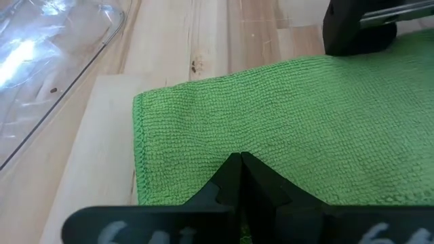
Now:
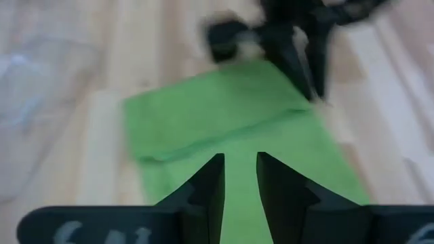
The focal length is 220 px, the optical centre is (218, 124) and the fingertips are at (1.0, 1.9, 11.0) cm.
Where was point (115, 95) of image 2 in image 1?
[141, 82]
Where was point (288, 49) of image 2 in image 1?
out of view
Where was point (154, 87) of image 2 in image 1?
[211, 74]
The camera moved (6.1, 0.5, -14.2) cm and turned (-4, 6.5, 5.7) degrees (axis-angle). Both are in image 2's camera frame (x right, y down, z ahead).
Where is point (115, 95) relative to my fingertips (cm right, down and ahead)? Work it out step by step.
Match in image 1: (141, 82)
Lens distortion: small
With the camera's turn undone = (141, 82) rotated by (4, -6.5, -5.7) degrees = (105, 73)
Shift in y = 73 − 95 = -22 px
Pixels from centre = 73 − 124 = -51 px
Depth = (focal length × move down − pixels from centre × move ahead) / shift = (220 × 0.5 − (-51) × (-14.2)) / (-22) = (110 − 724.2) / (-22) = -614.2 / (-22) = 27.9 cm
Right of the camera = (x − centre x) × depth / focal length = (115 − 218) × 27.9 / 220 = -13.1 cm
Down from the camera = (y − centre y) × depth / focal length = (95 − 124) × 27.9 / 220 = -3.7 cm
Offset = (right, down, depth) − fingertips = (-13.1, -3.7, 27.9) − (1.0, 1.9, 11.0) = (-14.1, -5.6, 16.9) cm
If I closed now, would that point be between the fingertips? no
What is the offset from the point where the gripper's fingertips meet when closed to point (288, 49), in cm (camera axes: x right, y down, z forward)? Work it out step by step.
Match in image 1: out of view, so can't triangulate
Depth by eye ≈ 21.4 cm
Right of the camera = (x − centre x) × depth / focal length = (288 − 218) × 21.4 / 220 = 6.8 cm
Down from the camera = (y − centre y) × depth / focal length = (49 − 124) × 21.4 / 220 = -7.3 cm
Offset = (right, down, depth) − fingertips = (6.8, -7.3, 21.4) − (1.0, 1.9, 11.0) = (5.8, -9.2, 10.4) cm
If I closed now, would that point be between the fingertips? no
